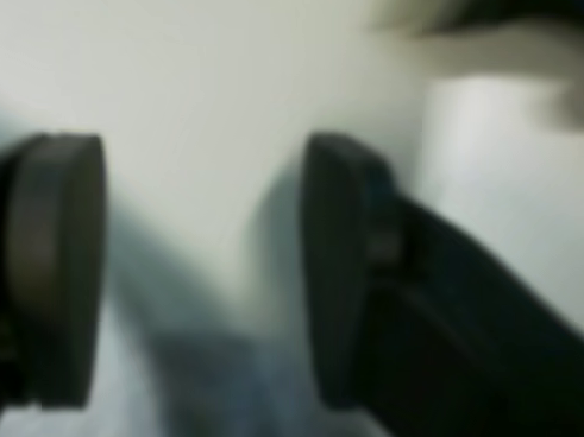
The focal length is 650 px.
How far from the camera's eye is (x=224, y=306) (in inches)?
6.50

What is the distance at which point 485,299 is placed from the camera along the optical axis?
0.079 metres

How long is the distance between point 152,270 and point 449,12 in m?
0.103

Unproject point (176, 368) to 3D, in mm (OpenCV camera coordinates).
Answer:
(-29, 37, 158)

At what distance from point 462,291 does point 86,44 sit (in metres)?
0.142

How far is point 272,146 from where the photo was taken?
18.2cm

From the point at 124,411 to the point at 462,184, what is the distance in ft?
0.356

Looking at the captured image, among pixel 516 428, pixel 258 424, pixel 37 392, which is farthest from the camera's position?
pixel 258 424

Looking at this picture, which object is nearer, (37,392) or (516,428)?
(516,428)

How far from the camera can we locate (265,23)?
0.195 meters

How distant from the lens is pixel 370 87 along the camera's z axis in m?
0.193

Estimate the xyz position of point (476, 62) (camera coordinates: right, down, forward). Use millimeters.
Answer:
(53, -46, 201)

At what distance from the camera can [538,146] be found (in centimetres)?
19.6

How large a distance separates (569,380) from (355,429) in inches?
3.99

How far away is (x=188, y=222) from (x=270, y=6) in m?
0.073

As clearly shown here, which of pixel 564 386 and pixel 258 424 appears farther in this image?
pixel 258 424

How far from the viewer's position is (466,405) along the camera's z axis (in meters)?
0.071

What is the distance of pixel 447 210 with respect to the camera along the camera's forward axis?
0.184m

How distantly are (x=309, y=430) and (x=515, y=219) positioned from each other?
0.263 feet

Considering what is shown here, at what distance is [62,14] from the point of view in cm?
18.5

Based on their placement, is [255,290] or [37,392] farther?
[255,290]

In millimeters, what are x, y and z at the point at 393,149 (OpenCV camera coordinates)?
(27, -19, 188)

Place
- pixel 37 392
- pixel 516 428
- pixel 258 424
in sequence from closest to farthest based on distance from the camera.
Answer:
pixel 516 428
pixel 37 392
pixel 258 424
